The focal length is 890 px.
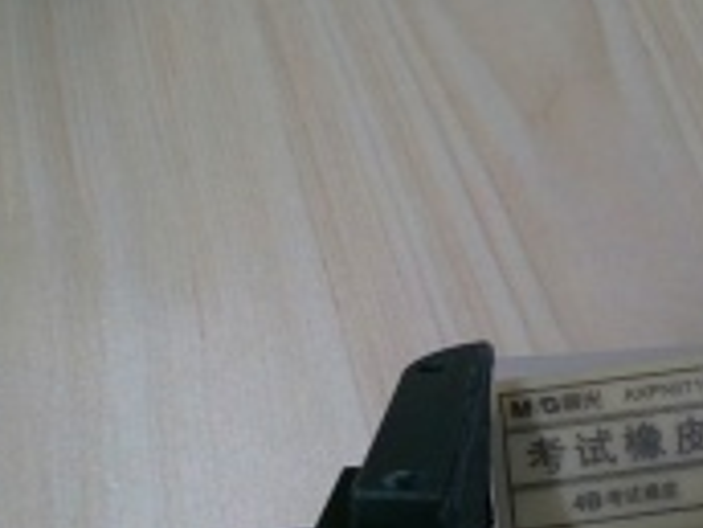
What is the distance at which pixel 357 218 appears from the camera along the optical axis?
7.20 inches

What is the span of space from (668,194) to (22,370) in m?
0.13

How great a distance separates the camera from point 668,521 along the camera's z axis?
0.259 feet

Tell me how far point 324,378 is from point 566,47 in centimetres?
9.0

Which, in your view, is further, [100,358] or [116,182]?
[116,182]

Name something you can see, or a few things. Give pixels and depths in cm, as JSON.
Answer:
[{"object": "eraser", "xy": [619, 464], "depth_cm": 8.2}]

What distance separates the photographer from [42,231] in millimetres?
196

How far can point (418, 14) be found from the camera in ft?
0.68

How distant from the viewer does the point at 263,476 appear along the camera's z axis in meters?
0.16

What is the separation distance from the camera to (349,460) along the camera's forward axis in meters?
0.16

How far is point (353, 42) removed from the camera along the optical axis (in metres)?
0.21

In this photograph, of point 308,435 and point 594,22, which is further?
point 594,22

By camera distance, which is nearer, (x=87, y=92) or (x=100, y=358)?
(x=100, y=358)

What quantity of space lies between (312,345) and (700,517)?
3.95 inches

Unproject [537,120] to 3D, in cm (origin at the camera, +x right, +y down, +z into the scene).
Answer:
(3.9, -3.0, 18.6)

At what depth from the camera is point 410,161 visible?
187 millimetres

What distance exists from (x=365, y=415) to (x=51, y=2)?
0.429 ft

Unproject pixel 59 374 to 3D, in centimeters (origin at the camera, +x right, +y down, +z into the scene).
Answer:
(-5.3, 2.1, 17.9)
